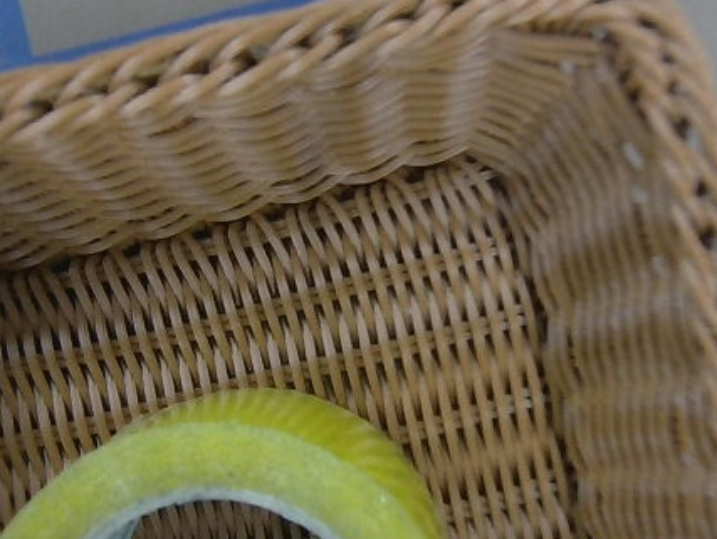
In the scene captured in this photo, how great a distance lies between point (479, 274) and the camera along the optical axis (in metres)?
0.22

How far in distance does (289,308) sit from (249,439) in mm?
68

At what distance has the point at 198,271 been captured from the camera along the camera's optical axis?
9.10 inches

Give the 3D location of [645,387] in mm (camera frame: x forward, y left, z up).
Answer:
(183, -69, -28)

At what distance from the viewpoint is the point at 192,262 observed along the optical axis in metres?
0.23

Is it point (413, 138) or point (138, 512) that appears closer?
point (138, 512)

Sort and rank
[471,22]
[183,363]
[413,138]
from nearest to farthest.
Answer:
[471,22], [413,138], [183,363]

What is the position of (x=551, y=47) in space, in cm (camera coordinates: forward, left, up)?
(17.0, -4.2, 4.9)

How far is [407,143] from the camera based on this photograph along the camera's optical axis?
0.21m

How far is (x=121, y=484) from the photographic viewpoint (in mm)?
168

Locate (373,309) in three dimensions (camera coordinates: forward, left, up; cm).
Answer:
(22.6, -0.4, -1.2)

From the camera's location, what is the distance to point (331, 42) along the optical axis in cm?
16.9

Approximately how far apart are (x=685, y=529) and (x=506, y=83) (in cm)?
11.5

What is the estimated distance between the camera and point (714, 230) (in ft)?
0.52

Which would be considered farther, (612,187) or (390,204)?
(390,204)

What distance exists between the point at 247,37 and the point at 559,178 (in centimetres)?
8.6

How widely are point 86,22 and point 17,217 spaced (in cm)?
6.8

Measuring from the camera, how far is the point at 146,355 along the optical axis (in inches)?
9.06

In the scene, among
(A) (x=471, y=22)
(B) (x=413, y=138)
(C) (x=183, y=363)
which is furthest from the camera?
(C) (x=183, y=363)

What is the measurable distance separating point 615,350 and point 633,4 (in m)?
0.08

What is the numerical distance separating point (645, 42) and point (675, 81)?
0.01 metres

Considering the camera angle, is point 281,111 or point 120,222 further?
point 120,222

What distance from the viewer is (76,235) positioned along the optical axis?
0.22 metres
